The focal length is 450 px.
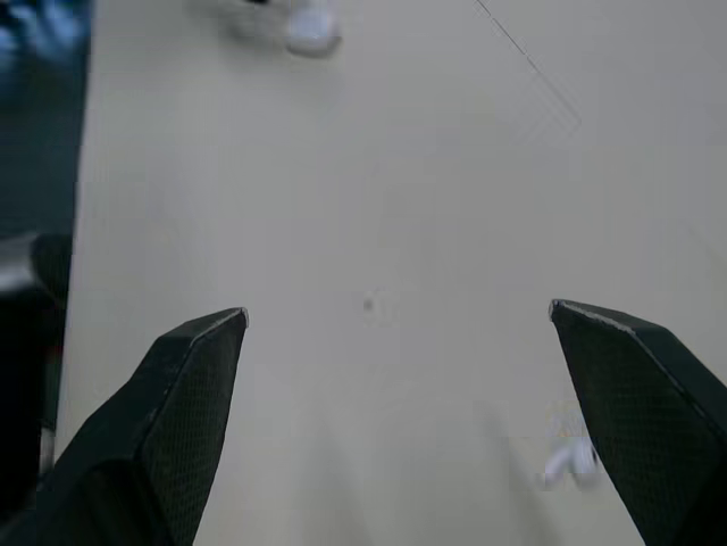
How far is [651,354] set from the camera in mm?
69

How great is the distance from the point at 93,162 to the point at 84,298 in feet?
0.373

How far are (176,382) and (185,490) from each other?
0.017 m

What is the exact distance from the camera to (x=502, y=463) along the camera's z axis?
19.9 cm

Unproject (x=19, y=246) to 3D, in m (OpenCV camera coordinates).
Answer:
(-0.315, -0.027, 0.400)

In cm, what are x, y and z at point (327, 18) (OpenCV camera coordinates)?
(-3.4, -23.7, 40.6)

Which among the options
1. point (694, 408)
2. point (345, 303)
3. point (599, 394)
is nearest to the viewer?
point (694, 408)

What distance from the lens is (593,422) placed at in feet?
0.283

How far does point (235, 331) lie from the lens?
3.81 inches

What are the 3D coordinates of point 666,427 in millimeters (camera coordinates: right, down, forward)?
(45, 22, 65)

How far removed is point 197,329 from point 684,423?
8.0 cm

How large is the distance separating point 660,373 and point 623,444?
1.7 cm

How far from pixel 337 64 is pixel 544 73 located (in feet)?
0.600

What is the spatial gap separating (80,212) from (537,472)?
0.307 meters

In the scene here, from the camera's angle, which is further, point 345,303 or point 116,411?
point 345,303

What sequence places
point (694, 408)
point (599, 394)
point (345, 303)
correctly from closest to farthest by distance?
1. point (694, 408)
2. point (599, 394)
3. point (345, 303)

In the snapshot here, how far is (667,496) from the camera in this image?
0.214 feet

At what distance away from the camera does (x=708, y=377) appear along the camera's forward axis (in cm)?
6.5

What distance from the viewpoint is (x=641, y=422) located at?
0.071 m

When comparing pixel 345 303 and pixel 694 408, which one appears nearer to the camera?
pixel 694 408

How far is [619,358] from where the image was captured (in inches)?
3.03

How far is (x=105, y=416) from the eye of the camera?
6.1 cm

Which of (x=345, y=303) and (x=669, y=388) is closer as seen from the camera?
(x=669, y=388)
